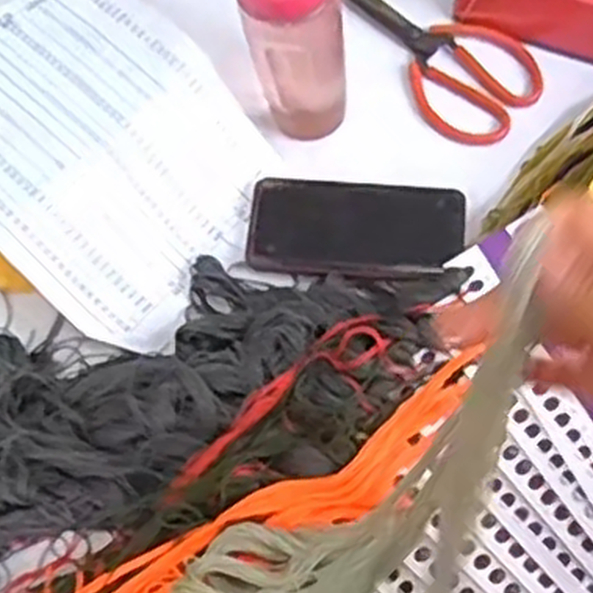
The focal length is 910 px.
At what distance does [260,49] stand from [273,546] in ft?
1.145

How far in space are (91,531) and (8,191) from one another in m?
0.249

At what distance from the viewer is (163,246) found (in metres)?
0.727

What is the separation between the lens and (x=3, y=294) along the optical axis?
29.27 inches

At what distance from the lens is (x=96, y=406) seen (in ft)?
2.222

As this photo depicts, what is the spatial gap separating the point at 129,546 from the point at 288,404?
15.2cm

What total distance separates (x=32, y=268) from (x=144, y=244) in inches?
3.25

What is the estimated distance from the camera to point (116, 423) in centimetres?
67.3

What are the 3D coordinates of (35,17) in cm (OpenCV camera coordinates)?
(-19.4, -20.9, 75.2)

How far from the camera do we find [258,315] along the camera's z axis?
689mm

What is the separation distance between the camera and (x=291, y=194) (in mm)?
741

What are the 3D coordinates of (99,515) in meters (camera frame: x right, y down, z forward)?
(-0.136, 0.155, 0.653)

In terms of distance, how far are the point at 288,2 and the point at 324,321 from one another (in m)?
0.218

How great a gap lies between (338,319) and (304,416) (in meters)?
0.077

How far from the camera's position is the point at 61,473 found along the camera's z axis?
65.4 centimetres

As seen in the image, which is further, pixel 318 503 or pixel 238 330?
pixel 238 330

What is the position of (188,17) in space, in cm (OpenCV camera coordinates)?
(-8.9, -23.9, 84.1)

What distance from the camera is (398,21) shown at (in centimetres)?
79.5

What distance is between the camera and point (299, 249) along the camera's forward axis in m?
0.723
